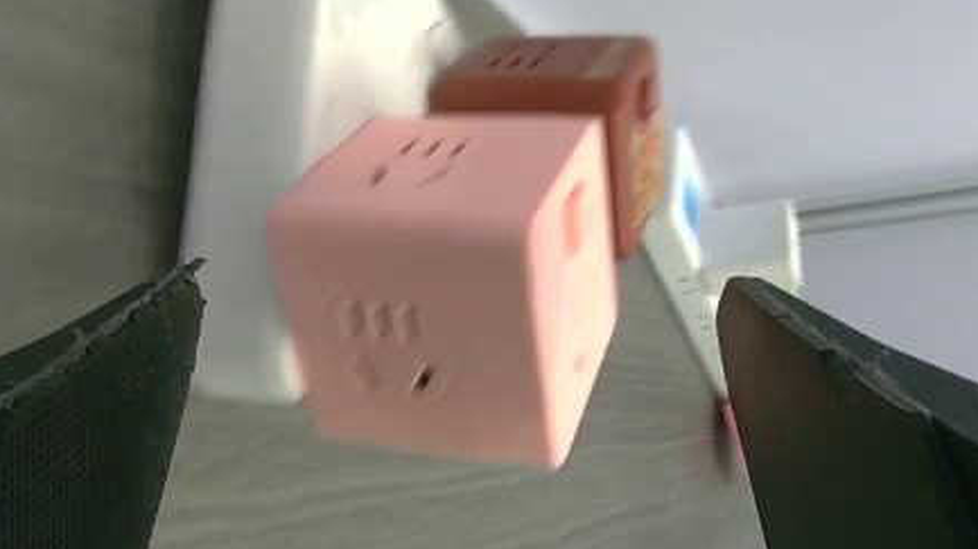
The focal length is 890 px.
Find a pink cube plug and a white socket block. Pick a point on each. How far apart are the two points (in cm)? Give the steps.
Pink cube plug: pixel (446, 247), depth: about 16.8 cm
White socket block: pixel (330, 28), depth: about 20.6 cm
Difference in the image plane: about 5.6 cm
Depth difference = 20.6 - 16.8 = 3.8 cm
Total distance = sqrt(difference in the image plane^2 + depth difference^2) = sqrt(5.6^2 + 3.8^2) = 6.8 cm
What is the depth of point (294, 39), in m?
0.201
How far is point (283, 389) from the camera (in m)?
0.195
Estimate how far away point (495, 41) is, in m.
0.284
